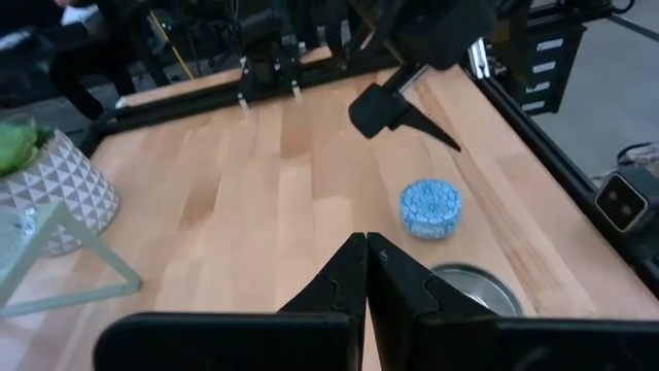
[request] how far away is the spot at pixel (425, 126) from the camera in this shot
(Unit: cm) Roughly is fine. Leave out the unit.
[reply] 30
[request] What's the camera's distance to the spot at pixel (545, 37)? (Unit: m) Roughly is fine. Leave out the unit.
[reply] 0.62
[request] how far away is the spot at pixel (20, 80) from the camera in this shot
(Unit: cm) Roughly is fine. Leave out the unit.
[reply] 203
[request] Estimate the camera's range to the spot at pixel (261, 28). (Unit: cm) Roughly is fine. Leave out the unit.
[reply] 56
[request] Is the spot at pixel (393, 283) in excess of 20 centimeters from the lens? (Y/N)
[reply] N
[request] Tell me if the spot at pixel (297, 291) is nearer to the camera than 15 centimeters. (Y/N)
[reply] N
